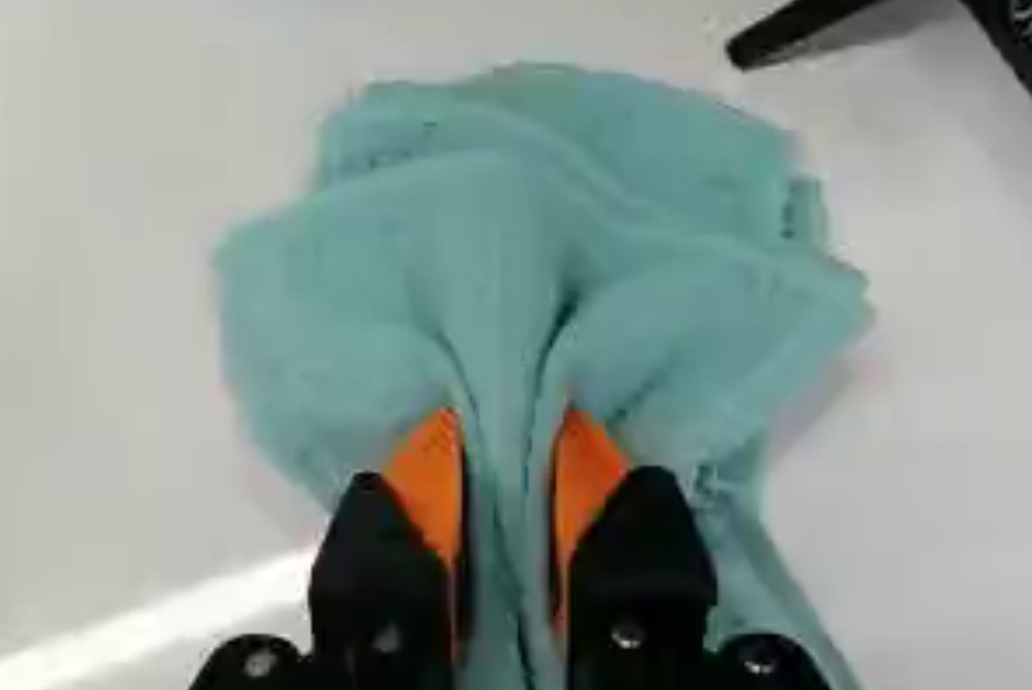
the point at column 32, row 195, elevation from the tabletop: 0.0 cm
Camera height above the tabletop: 21.0 cm
